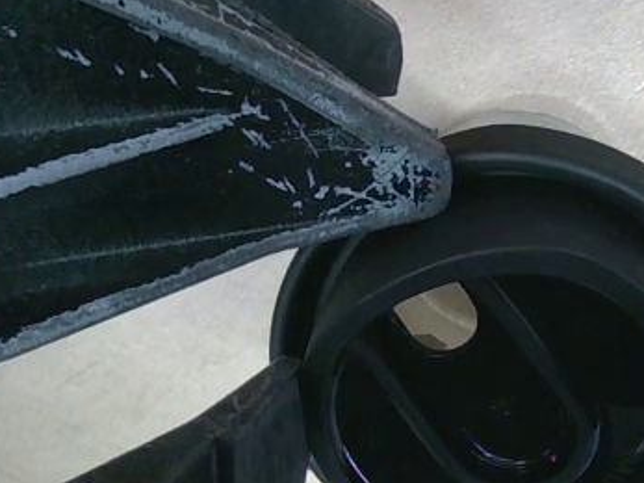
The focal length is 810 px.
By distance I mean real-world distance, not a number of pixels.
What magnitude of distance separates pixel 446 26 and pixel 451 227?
10.8 cm

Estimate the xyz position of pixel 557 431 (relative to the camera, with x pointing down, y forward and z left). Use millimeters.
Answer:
(33, 136, -41)

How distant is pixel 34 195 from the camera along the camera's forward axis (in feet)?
0.38

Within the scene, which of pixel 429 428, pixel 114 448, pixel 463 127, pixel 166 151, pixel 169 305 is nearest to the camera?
pixel 166 151

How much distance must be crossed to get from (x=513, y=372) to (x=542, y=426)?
12 mm

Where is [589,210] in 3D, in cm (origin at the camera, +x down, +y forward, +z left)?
(-0.5, 12.5, -4.3)

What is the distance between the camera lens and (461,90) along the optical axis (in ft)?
0.73

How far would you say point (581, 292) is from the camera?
12.4 centimetres

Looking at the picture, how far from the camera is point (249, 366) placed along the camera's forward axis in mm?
273

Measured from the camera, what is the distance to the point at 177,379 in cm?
28.1

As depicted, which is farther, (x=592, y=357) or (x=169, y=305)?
(x=169, y=305)

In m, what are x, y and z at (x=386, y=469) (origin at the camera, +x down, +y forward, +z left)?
(0.041, 0.146, -0.012)

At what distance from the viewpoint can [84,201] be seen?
11.7 centimetres

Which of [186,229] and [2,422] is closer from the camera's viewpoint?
[186,229]

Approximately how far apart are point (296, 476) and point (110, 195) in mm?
53

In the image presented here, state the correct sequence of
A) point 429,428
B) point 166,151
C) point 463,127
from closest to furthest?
point 166,151, point 429,428, point 463,127

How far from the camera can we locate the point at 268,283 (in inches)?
10.20

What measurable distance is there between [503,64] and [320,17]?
0.09 metres

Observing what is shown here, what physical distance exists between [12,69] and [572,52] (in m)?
0.15

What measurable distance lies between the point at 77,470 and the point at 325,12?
0.711 ft

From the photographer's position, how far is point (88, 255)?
0.398 ft

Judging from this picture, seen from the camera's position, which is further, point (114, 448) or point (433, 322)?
point (114, 448)

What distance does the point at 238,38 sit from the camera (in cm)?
10.4
